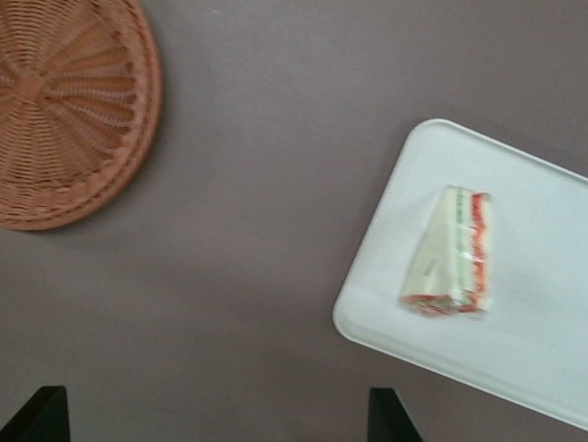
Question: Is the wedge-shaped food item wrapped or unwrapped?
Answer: Wrapped in clear plastic

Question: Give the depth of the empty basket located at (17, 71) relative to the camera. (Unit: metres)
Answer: 0.527

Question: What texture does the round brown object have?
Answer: It has a woven wicker texture with strands spreading out from its centre.

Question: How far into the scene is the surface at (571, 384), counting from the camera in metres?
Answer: 0.612

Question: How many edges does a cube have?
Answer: A cube has twelve edges.

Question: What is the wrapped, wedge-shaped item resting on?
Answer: It is resting on a white tray with rounded corners.

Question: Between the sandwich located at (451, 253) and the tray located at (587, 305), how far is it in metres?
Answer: 0.208

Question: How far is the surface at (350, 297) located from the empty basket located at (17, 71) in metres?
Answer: 0.438

